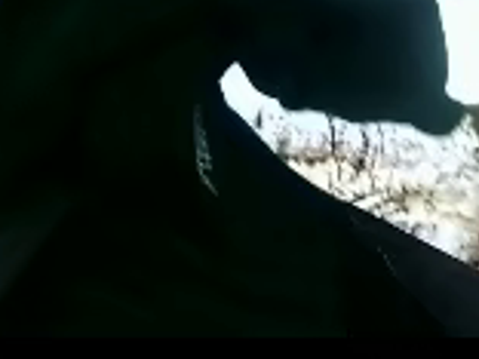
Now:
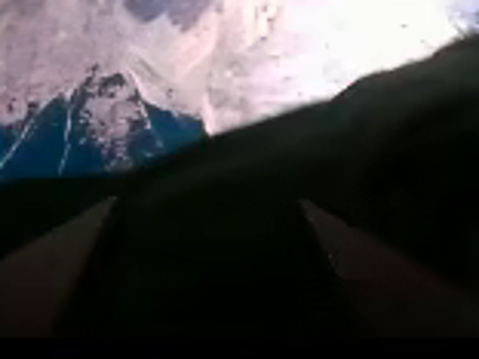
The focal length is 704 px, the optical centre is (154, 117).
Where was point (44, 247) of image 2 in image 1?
on the gripper
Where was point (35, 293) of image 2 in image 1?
on the gripper
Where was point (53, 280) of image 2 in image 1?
on the gripper
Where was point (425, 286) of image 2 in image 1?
on the gripper
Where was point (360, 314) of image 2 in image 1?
on the gripper
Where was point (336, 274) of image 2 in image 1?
on the gripper
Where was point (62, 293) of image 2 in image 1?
on the gripper
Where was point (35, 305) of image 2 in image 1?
on the gripper
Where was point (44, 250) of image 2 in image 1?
on the gripper
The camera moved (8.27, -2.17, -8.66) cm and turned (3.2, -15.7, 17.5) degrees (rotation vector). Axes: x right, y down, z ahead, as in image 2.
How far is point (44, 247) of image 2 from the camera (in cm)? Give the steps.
Same point in image 1: it moves with the camera, so can't triangulate
Estimated depth: about 13.7 cm
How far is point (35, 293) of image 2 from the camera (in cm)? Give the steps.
Same point in image 1: it moves with the camera, so can't triangulate
Estimated depth: about 11.9 cm
